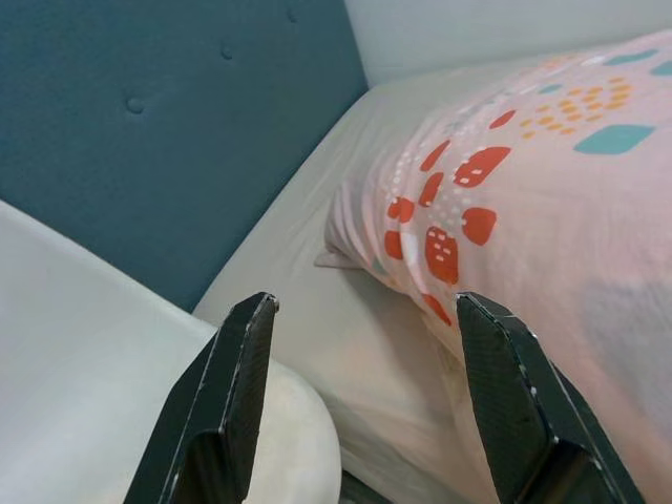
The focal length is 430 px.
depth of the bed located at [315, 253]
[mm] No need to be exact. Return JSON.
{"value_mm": 669}
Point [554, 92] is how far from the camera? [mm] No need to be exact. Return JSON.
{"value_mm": 261}
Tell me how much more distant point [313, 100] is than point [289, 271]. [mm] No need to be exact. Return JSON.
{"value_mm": 220}
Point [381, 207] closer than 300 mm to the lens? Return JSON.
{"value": false}
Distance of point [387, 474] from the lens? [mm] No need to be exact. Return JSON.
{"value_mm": 457}
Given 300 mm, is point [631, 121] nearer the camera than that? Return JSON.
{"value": true}
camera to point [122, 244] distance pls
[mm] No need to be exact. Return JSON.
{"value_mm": 565}
